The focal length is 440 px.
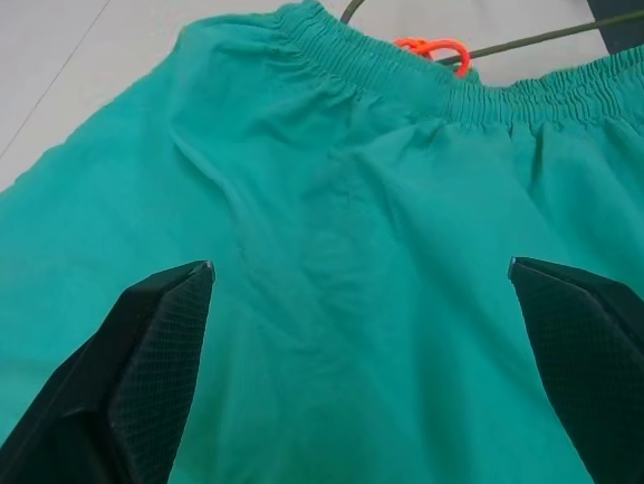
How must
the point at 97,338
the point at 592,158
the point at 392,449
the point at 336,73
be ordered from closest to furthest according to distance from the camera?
the point at 97,338, the point at 392,449, the point at 592,158, the point at 336,73

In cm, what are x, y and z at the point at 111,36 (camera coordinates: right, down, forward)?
(-16.4, -16.0, 33.8)

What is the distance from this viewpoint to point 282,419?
0.507 ft

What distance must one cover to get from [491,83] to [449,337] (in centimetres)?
16.8

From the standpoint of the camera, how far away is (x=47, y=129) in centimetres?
28.0

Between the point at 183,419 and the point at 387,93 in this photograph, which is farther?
the point at 387,93

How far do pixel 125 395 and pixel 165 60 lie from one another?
235 millimetres

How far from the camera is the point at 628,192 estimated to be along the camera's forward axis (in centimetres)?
18.4

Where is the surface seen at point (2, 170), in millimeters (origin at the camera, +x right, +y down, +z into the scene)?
(-190, -43, 261)

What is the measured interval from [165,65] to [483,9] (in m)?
0.221

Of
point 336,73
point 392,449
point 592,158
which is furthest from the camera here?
point 336,73

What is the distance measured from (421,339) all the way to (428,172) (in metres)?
0.074

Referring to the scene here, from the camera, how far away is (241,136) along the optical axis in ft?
0.728

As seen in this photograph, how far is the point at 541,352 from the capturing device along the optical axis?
9.2cm

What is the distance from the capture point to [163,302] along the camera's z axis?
3.05 inches

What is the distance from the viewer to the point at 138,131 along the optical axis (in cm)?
23.5

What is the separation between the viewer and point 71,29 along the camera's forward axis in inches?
13.73

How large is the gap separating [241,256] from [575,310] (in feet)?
0.444

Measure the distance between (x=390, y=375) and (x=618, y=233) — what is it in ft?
0.353

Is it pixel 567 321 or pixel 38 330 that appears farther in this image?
pixel 38 330

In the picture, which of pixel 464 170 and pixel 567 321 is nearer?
pixel 567 321

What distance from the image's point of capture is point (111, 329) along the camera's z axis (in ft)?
0.231

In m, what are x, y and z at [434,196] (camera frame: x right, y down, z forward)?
(0.047, -0.019, 0.183)
